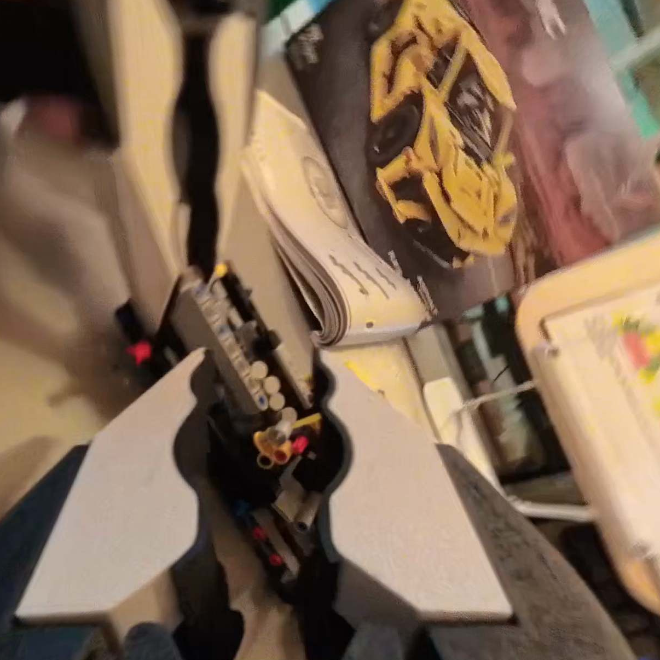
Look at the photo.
> Estimate the distance between the camera and the spot at pixel (251, 46). Give it in centimetres.
18.0 cm.
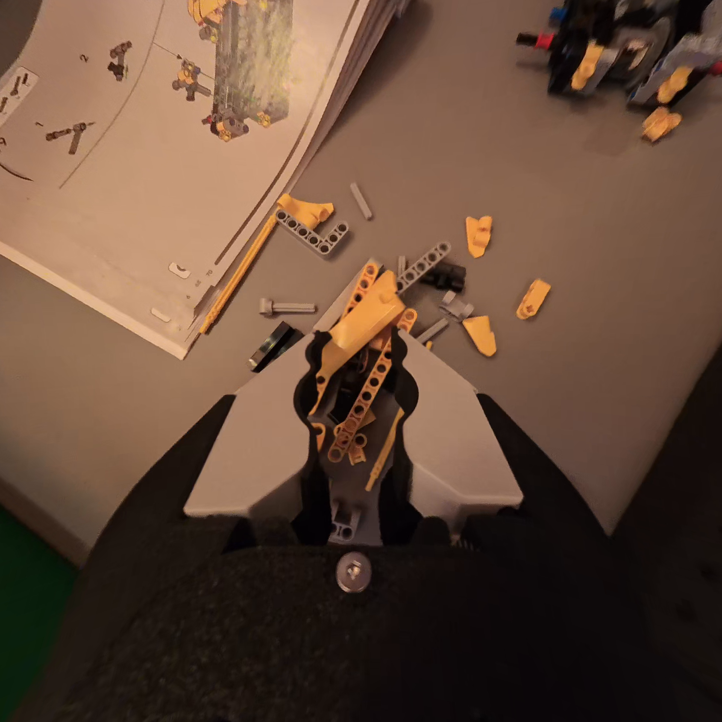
> Estimate the distance between the camera and the spot at pixel (31, 164). Give it in centimetres.
18.4 cm.
